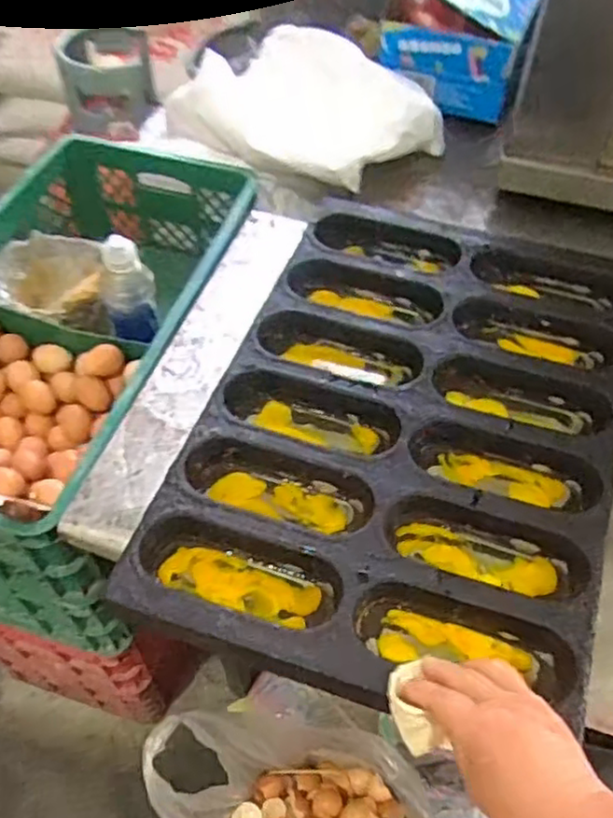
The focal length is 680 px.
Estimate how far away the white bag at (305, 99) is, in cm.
100.5
